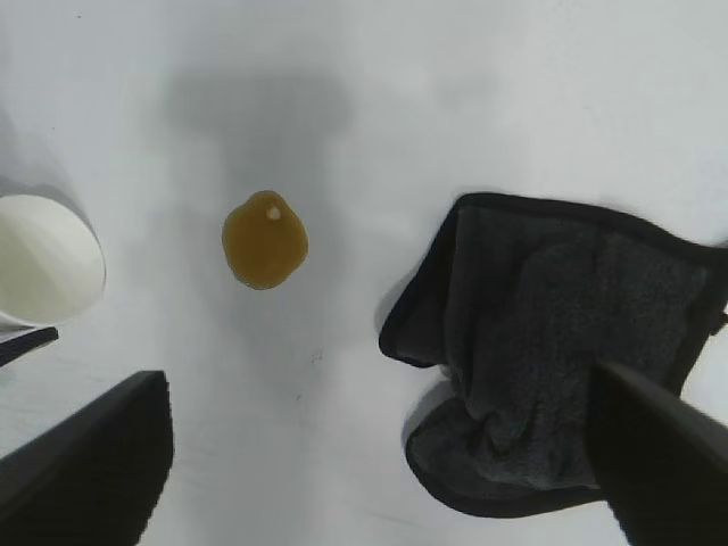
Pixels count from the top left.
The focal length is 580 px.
* **the spot at pixel column 58, row 364 depth beyond the spot at pixel column 710, row 130:** 8.6 cm.
* **the spot at pixel column 394, row 509 depth beyond the spot at pixel column 485, row 356:** 4.7 cm.
* **the spot at pixel column 88, row 148 depth beyond the spot at pixel column 605, row 319:** 8.6 cm.
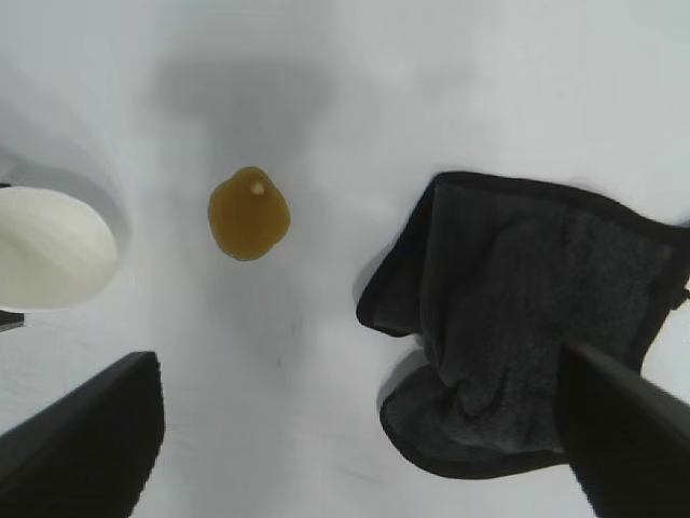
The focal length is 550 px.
* **the spot at pixel column 257, row 294 depth beyond the spot at pixel column 603, row 250:** 5.2 cm.
* **the spot at pixel column 194, row 430 depth beyond the spot at pixel column 633, row 120:** 5.6 cm.
